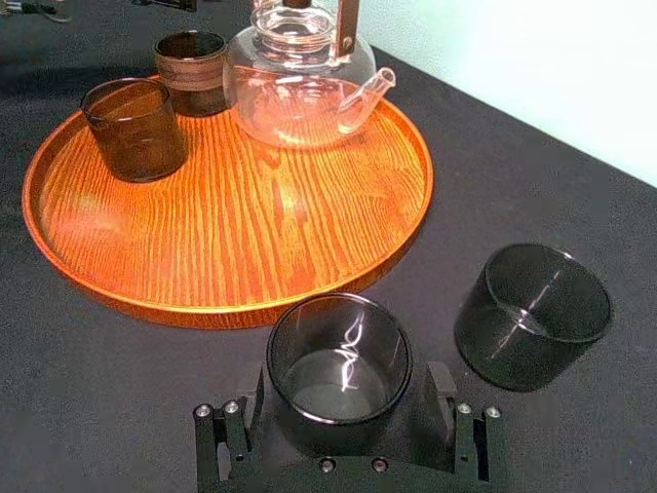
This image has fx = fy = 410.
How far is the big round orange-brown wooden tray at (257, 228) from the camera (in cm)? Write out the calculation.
Actual size ≈ 28.3 cm
Opposite edges: (26, 224), (426, 210)
Size in pixels = sqrt((426 - 26)^2 + (224 - 210)^2) = 400 px
Distance = focal length * actual size / size in pixels = 410 * 28.3 / 400 = 29.0 cm
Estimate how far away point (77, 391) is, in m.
0.220
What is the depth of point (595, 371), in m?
0.242
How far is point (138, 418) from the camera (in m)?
0.212
